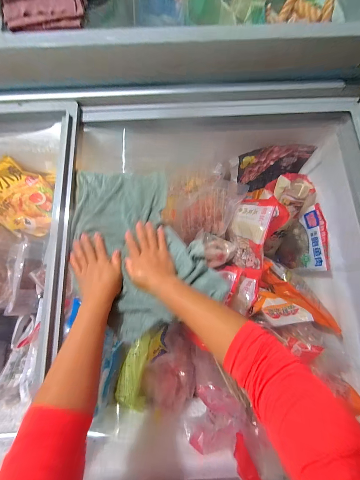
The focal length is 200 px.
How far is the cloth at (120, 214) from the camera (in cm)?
46.4
